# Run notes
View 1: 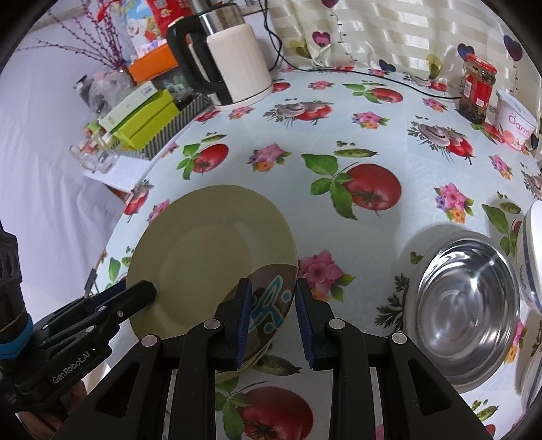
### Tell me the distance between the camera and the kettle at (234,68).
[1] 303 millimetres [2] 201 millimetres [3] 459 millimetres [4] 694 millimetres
1

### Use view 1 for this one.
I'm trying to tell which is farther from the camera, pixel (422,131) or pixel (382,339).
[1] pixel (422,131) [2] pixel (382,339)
1

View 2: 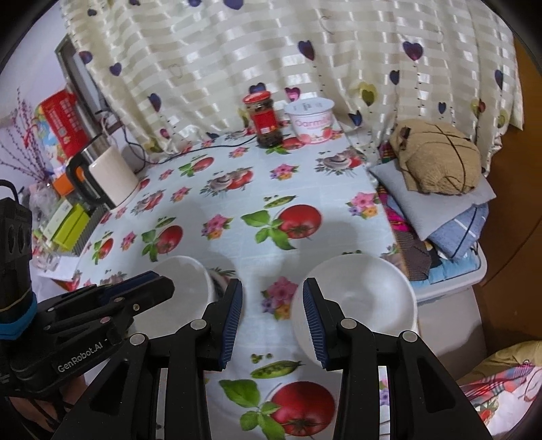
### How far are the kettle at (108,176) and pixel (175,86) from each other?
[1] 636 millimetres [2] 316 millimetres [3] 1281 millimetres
2

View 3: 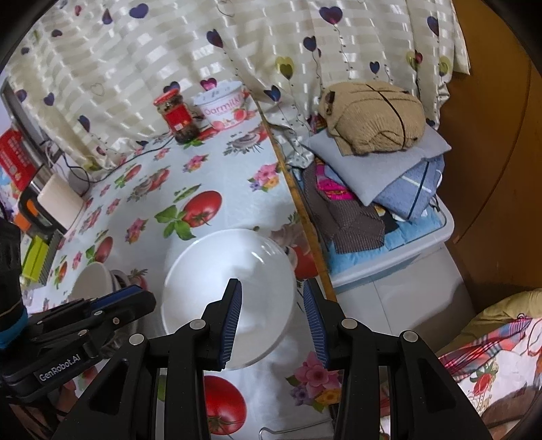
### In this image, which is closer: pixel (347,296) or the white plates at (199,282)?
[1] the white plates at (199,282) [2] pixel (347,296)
1

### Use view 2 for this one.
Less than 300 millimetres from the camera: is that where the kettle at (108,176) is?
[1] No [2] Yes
1

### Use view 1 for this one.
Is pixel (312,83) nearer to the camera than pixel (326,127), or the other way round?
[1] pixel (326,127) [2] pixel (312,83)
1

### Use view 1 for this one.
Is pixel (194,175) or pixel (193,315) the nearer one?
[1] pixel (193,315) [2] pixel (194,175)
1

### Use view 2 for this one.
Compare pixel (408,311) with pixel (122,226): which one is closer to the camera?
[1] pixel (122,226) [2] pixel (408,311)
2

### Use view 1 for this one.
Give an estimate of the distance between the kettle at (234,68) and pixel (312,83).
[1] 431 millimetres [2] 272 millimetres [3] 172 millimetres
3

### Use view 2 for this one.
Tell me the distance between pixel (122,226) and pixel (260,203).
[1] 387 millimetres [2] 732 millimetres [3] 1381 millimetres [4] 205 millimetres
1

